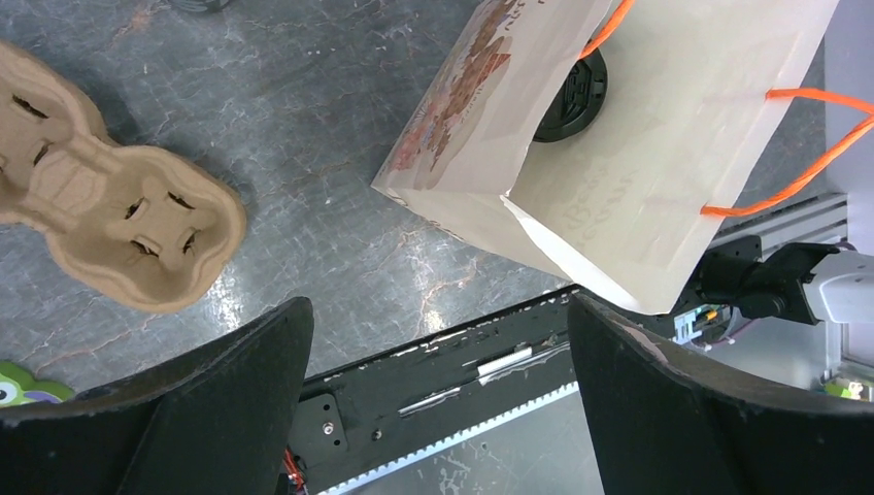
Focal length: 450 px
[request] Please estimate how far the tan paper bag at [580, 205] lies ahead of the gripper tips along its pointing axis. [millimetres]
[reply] I'd say 151 mm.
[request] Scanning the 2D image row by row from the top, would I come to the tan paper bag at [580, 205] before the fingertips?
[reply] Yes.
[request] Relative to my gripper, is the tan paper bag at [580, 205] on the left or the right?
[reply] Easy: right.
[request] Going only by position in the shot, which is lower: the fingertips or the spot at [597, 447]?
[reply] In the shot, the spot at [597, 447] appears lower than the fingertips.
